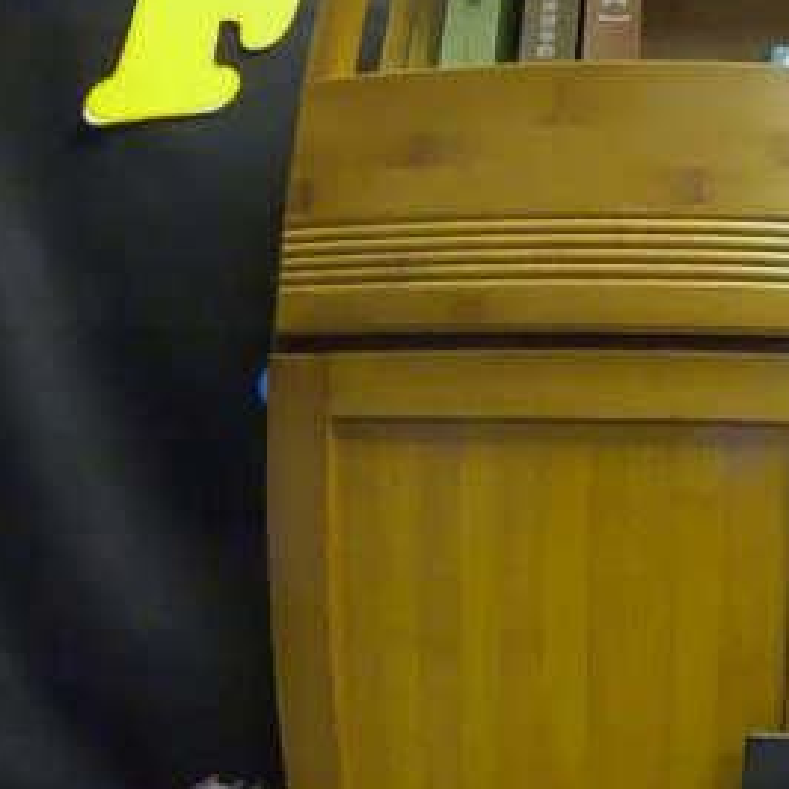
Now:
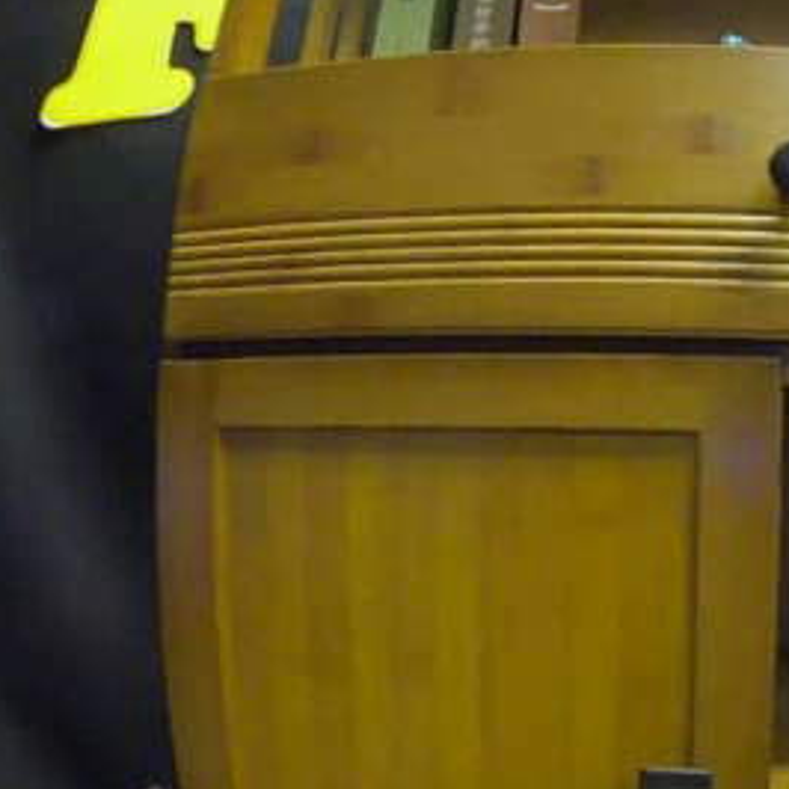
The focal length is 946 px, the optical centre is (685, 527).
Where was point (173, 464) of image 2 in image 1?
[285, 453]
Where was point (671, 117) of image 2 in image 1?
[768, 132]
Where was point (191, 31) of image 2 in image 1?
[236, 30]
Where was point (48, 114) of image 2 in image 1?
[91, 110]
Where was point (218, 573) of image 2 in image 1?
[329, 558]
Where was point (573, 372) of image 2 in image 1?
[679, 368]
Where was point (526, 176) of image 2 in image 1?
[632, 185]
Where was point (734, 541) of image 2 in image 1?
out of view
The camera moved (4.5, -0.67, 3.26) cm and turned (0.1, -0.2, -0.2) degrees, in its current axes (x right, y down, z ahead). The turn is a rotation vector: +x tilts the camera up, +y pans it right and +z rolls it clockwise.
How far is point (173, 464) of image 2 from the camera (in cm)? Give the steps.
In image 1: (285, 453)
Lens distortion: too large to triangulate
Depth by eye ≈ 38.5 cm
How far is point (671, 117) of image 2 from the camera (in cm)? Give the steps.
In image 1: (768, 132)
Lens distortion: too large to triangulate
Depth by eye ≈ 36.6 cm
